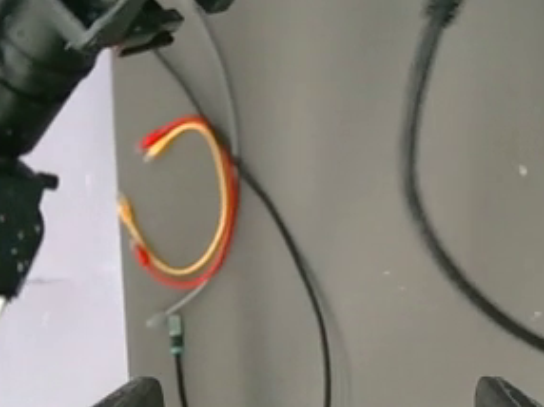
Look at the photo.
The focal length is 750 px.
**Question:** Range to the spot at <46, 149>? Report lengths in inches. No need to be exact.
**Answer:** 41 in or so.

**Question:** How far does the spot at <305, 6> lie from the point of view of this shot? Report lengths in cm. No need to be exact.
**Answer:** That's 74 cm.

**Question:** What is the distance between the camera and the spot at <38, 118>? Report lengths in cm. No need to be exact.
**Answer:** Approximately 42 cm.

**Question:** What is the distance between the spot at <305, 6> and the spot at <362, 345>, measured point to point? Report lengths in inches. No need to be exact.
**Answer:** Estimated: 13 in.

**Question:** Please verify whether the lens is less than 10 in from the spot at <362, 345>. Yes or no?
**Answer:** no

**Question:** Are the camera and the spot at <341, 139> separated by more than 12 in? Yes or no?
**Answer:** yes

